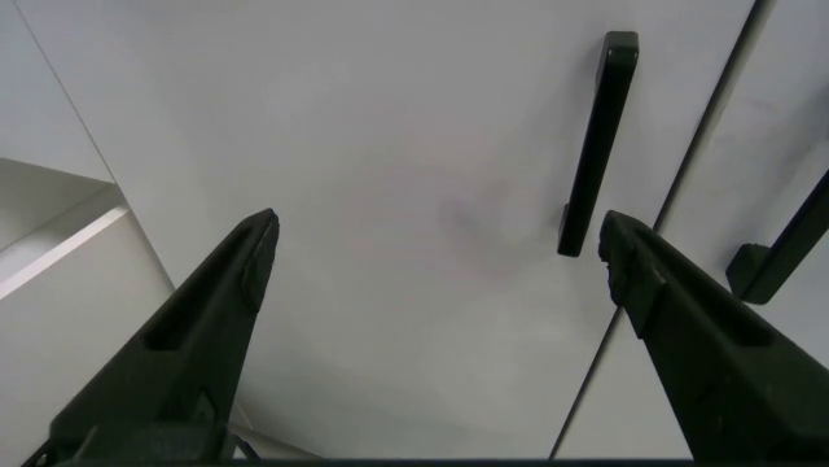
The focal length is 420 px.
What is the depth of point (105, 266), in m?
0.360
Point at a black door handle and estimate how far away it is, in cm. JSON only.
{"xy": [619, 49], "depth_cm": 15.3}
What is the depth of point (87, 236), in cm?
34.0
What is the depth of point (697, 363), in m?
0.080
